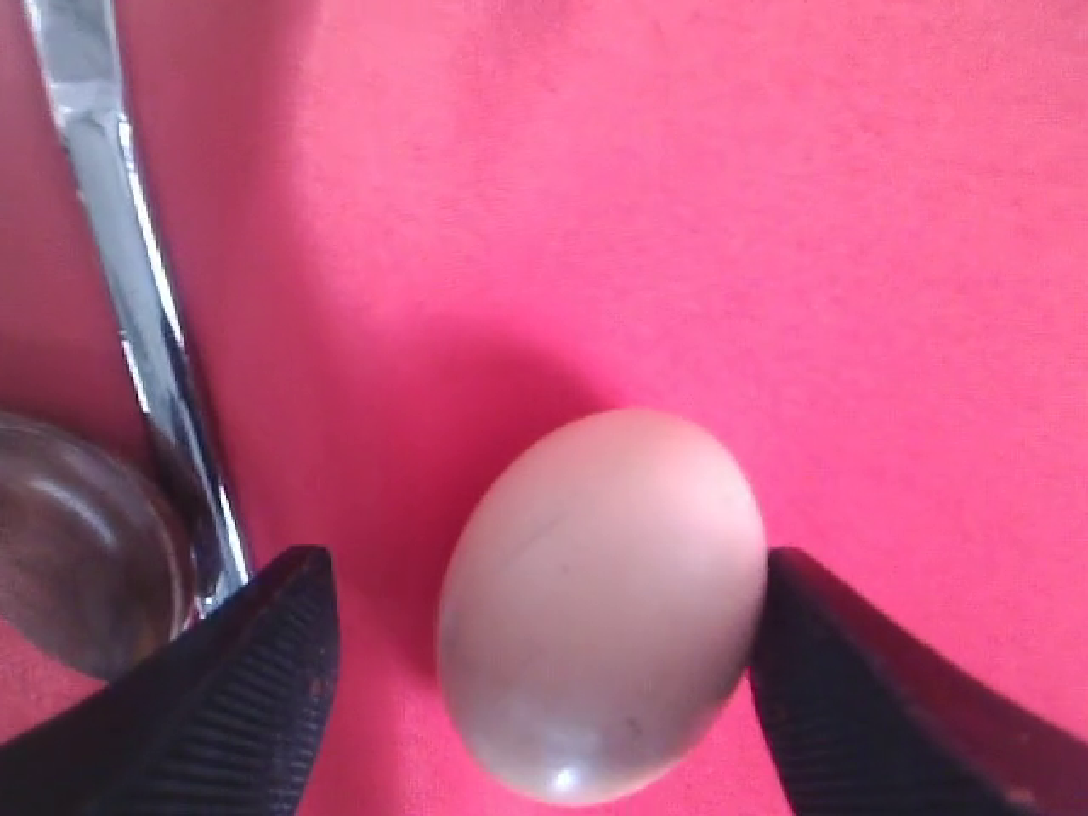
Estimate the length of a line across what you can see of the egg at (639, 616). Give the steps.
Physical size: about 4.0 cm
Edge pixels: (451, 563), (748, 648)
Apparent size = sqrt((748 - 451)^2 + (648 - 563)^2) = 309 px
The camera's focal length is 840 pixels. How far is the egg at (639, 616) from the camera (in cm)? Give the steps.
Depth = focal length * physical size / apparent size = 840 * 4.0 / 309 = 10.9 cm
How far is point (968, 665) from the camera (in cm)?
13.6
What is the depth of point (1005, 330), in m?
0.116
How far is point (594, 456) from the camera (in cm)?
10.8
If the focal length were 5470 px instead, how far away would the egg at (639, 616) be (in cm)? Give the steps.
Depth = focal length * physical size / apparent size = 5470 * 4.0 / 309 = 70.8 cm
